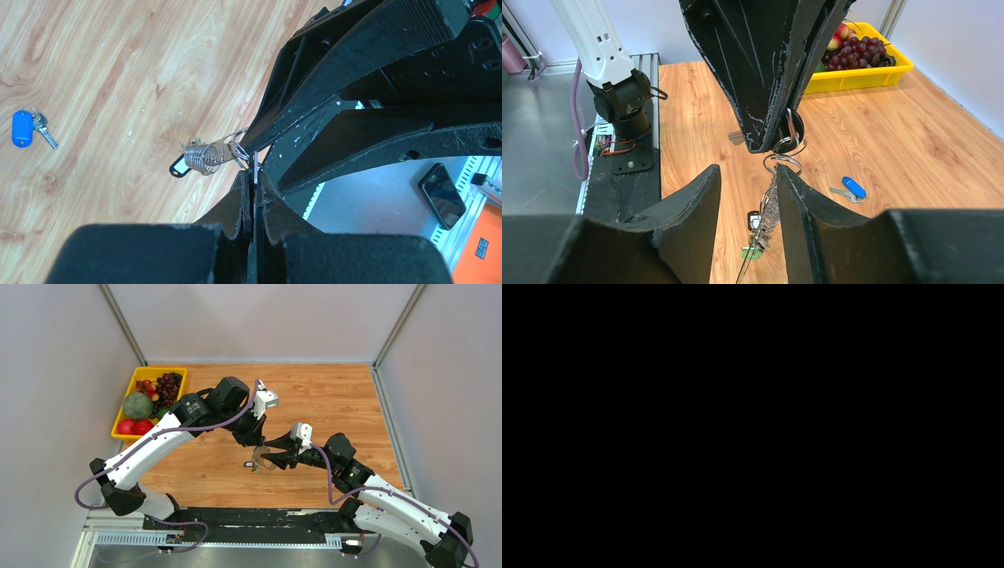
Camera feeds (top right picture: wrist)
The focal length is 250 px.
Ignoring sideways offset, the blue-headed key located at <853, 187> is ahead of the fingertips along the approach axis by 141 mm.
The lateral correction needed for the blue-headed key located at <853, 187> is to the right.
